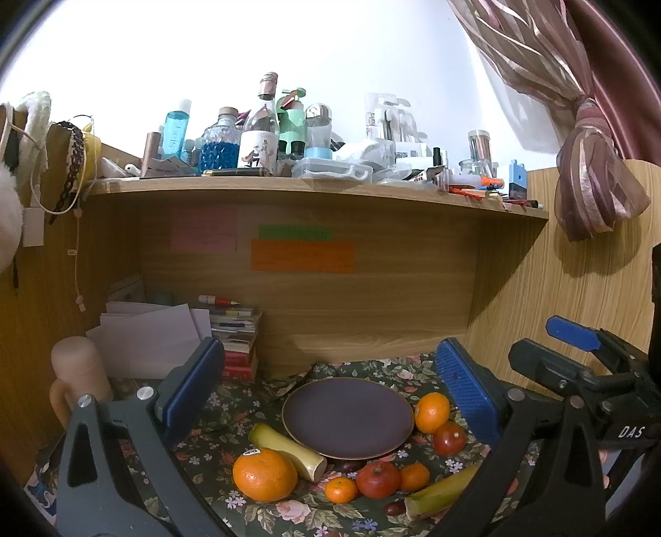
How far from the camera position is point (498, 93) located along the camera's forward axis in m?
0.432

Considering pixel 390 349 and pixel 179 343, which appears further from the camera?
pixel 390 349

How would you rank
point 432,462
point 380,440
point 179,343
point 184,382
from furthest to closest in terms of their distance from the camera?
point 179,343 > point 380,440 > point 432,462 > point 184,382

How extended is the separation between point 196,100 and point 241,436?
642mm

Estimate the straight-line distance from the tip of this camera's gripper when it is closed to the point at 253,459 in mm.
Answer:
188

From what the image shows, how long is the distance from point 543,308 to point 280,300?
51.6cm

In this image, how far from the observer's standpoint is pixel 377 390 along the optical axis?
1.309 ft

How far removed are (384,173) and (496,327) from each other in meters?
0.426

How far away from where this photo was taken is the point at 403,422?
31.2cm

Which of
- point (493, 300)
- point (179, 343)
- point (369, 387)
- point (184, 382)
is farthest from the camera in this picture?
point (493, 300)

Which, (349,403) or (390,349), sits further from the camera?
(390,349)

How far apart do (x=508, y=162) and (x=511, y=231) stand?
185mm

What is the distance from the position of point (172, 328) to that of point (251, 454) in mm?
238

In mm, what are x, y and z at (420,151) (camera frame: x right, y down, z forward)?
(176, -225, 438)

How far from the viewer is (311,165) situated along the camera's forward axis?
25.0 centimetres

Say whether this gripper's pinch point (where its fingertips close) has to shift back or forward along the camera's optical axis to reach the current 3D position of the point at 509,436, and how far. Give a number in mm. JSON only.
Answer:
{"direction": "back", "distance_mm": 88}

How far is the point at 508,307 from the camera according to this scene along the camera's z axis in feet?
1.423

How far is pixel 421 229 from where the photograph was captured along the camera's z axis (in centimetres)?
52.0

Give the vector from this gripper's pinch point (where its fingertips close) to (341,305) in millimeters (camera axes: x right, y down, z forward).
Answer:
(23, 46, 391)

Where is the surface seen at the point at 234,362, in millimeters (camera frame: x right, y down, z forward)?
(-169, 167, 397)

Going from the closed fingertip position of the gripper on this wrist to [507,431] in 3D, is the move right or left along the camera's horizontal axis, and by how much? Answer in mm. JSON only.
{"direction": "right", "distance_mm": 48}

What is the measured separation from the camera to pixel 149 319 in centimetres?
31.9

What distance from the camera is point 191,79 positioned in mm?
398

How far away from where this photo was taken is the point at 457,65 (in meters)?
0.477

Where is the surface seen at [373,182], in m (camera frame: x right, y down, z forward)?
(0.049, -0.098, 0.281)

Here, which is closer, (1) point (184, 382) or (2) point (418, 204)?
(1) point (184, 382)

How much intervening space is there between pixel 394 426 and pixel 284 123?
518 mm
